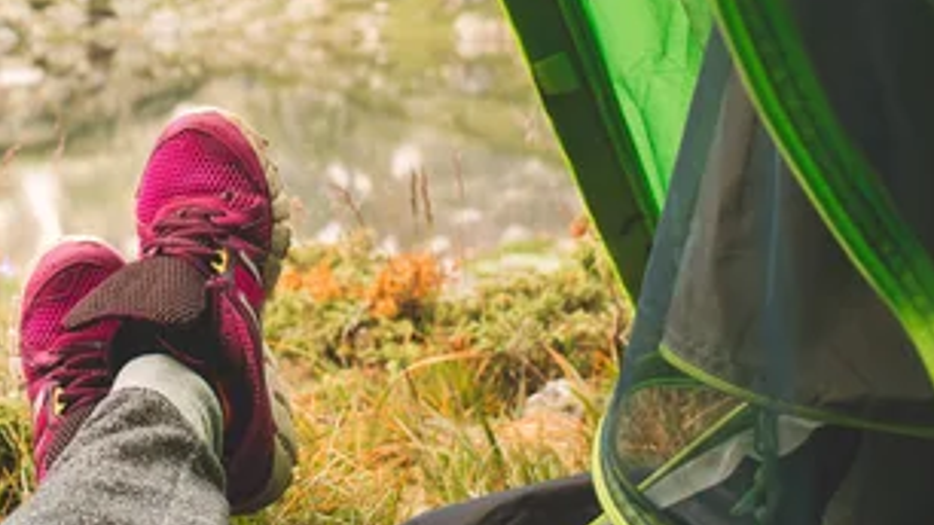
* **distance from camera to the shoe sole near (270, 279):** 124.1 cm.
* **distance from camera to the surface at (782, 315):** 100.6 cm.
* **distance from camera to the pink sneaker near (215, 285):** 118.6 cm.
